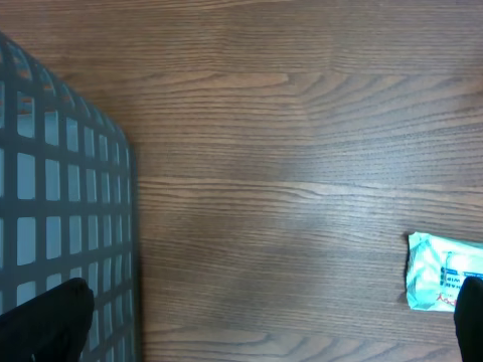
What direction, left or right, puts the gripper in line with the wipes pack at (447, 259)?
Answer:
right
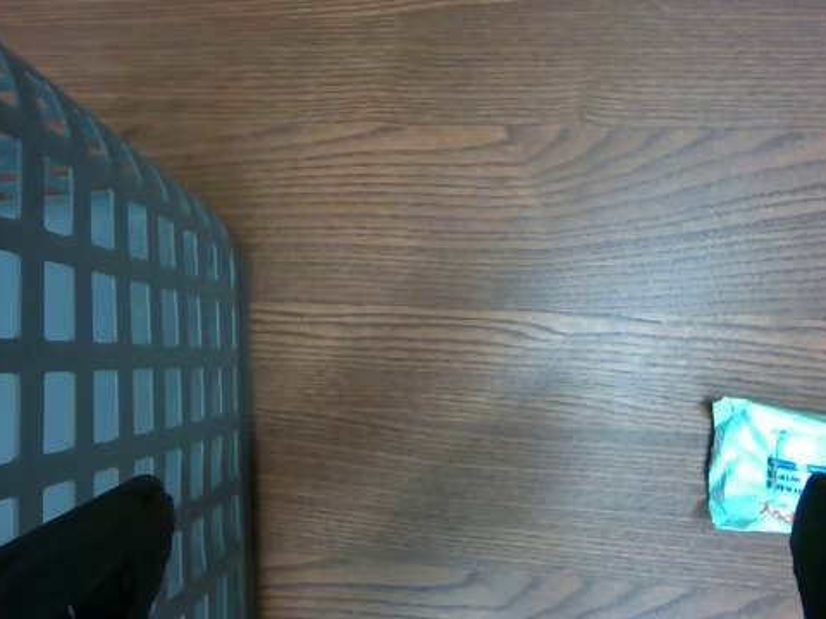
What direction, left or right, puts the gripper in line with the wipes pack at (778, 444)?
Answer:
right
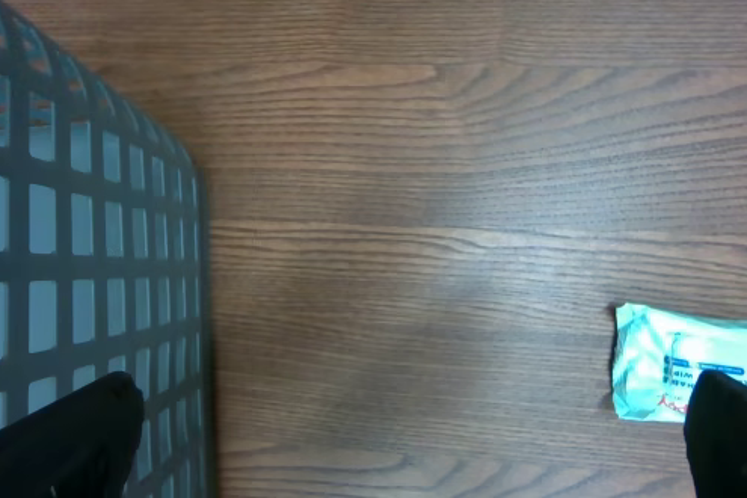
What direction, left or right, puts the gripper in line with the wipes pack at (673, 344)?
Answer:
right
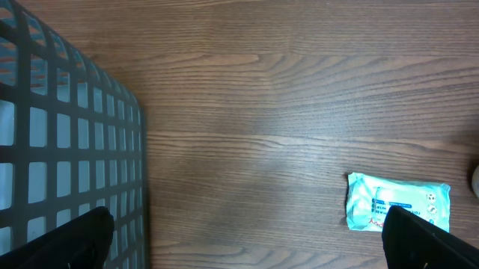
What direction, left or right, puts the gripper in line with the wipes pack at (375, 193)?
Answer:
right
